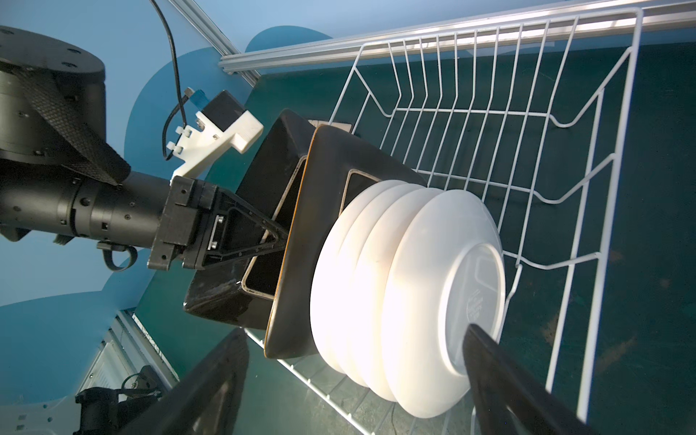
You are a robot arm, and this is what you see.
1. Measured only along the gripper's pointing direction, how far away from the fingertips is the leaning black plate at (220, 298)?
Looks like 109mm.
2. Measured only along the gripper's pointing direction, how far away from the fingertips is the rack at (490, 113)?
Looks like 333mm.
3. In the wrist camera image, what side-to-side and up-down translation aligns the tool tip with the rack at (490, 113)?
215mm right and 36mm up.
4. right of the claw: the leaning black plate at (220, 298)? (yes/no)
no
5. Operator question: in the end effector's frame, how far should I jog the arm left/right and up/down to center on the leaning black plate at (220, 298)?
The gripper should go 126mm left and 94mm down.
